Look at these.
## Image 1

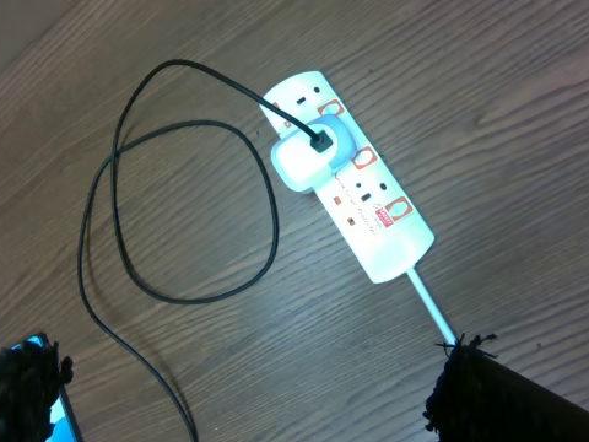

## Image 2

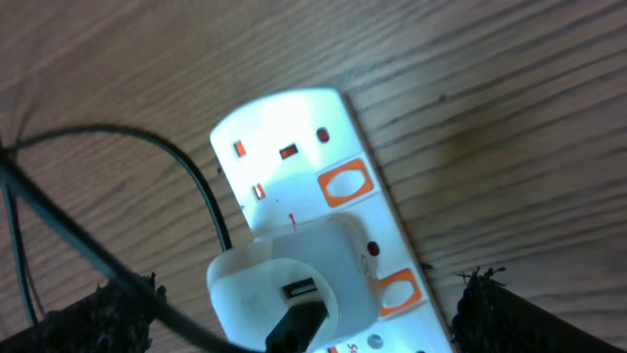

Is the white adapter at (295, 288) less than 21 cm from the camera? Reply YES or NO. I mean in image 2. YES.
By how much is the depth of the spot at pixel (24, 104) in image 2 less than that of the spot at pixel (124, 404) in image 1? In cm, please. 20.5 cm.
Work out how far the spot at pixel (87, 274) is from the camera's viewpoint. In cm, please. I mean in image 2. 22.7 cm.
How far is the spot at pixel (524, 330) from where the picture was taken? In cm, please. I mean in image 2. 6.8 cm.
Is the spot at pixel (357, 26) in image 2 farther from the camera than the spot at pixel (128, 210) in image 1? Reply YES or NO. NO.
